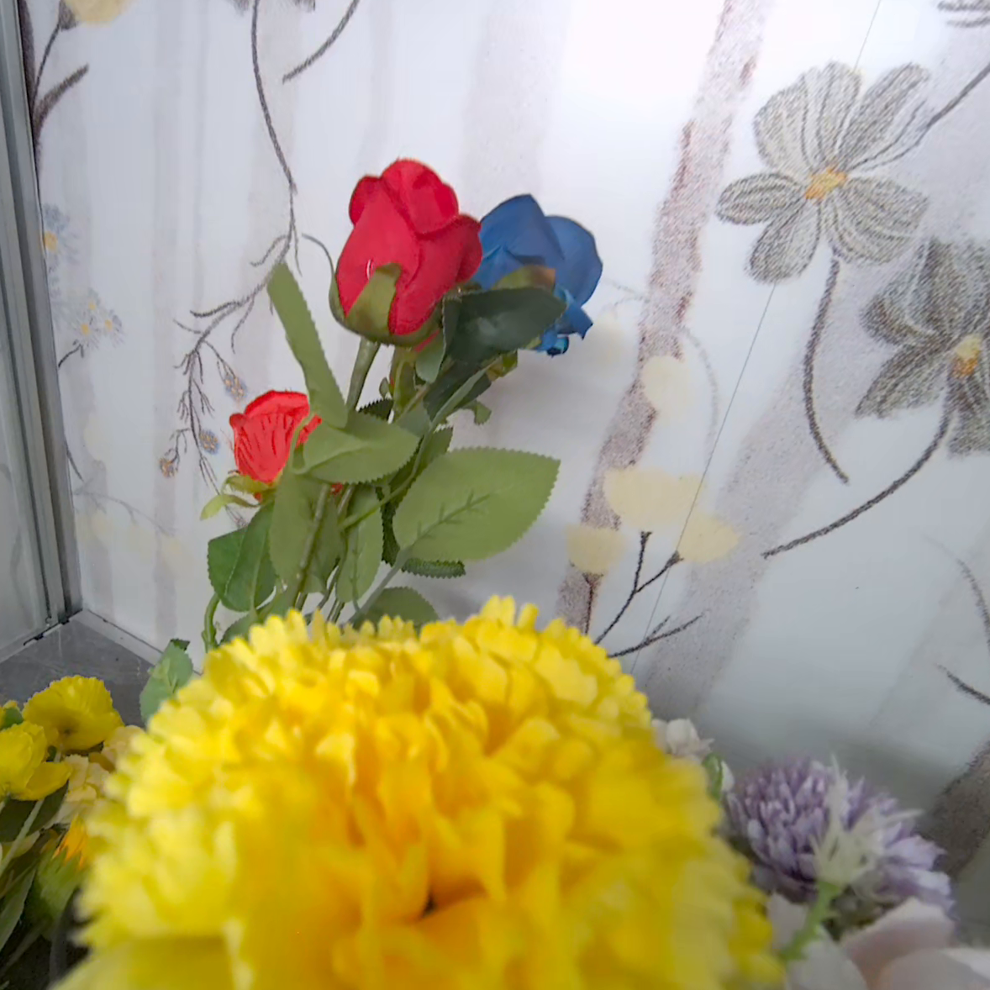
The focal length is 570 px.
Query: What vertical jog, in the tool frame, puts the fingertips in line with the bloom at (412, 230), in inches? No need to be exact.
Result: 3in up.
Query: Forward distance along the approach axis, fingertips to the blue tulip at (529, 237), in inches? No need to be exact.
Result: ~7in.
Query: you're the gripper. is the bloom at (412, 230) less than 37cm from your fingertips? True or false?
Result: True.
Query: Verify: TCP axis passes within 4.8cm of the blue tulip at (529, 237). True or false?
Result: False.
